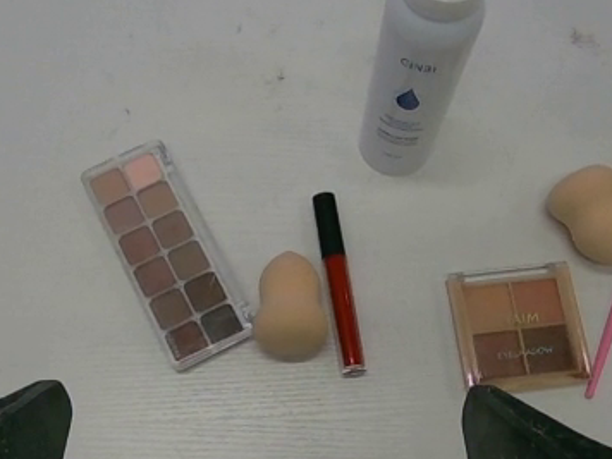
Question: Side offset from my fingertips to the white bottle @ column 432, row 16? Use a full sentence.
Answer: Taken left-right from the claw, the white bottle @ column 432, row 16 is located 6.1 centimeters to the right.

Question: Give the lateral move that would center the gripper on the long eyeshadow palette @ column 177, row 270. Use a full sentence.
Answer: The arm's lateral step to align the jaws with the long eyeshadow palette @ column 177, row 270 is 5.8 centimeters to the left.

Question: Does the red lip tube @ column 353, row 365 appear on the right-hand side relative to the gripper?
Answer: yes

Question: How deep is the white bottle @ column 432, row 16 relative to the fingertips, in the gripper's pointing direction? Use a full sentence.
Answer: The approach depth from the fingertips to the white bottle @ column 432, row 16 is about 18.2 centimeters.

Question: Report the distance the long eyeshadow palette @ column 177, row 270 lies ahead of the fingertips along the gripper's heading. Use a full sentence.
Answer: The gripper's remaining advance to be level with the long eyeshadow palette @ column 177, row 270 is 17.6 centimeters.

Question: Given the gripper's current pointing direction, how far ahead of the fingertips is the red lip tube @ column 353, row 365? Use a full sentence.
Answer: The gripper's remaining advance to be level with the red lip tube @ column 353, row 365 is 12.4 centimeters.

